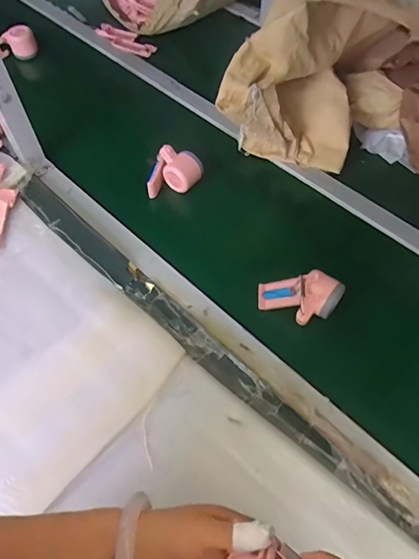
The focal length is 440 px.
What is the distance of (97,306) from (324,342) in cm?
60.7

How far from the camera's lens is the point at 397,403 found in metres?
1.00

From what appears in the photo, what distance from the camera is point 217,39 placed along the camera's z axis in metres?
1.16

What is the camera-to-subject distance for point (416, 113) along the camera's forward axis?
2.354ft

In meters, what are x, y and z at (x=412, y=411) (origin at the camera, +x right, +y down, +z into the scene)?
(0.458, 0.297, 0.986)

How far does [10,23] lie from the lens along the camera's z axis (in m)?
1.00

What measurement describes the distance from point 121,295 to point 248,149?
0.40m

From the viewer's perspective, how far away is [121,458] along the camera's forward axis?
0.56 meters

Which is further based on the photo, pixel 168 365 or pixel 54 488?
pixel 168 365

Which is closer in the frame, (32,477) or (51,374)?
(32,477)

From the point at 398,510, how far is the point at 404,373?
528mm

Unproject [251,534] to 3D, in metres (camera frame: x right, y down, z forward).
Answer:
(0.033, 0.198, 0.341)

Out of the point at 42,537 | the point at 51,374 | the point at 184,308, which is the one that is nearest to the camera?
the point at 42,537

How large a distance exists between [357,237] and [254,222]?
0.25 meters

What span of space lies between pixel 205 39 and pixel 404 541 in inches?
45.78

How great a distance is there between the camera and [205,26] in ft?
3.73

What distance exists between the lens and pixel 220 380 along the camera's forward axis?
1.999 feet

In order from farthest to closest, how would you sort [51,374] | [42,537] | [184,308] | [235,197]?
[235,197] > [184,308] > [51,374] > [42,537]

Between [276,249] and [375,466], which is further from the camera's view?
[276,249]

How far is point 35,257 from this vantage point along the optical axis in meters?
0.73

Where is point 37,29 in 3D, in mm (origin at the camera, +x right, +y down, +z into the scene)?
(-412, -597, 1047)

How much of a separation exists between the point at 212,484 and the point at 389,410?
620mm

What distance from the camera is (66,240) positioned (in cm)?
75.1
